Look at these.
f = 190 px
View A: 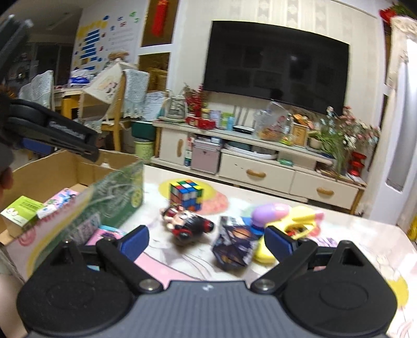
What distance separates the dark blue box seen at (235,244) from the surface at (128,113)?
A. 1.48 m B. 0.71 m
A
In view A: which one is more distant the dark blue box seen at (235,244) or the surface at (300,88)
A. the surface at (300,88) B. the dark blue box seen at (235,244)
A
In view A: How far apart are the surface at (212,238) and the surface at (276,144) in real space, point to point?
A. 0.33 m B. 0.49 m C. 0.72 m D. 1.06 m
D
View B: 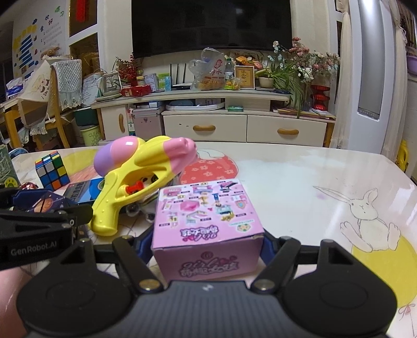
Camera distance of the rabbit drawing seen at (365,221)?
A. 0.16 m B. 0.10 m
A
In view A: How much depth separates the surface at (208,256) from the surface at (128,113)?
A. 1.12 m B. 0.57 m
A
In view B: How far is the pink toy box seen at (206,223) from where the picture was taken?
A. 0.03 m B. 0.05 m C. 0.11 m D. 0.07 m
C
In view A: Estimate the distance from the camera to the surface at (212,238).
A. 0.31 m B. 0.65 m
A
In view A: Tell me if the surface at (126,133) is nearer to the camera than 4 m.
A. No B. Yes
B
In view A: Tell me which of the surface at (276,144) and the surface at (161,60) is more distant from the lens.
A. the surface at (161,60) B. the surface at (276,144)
A
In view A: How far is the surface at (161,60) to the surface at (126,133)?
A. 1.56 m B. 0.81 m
B
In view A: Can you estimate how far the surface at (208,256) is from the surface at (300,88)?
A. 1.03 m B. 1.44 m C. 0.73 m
B
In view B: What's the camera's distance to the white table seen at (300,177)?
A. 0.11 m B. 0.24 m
B
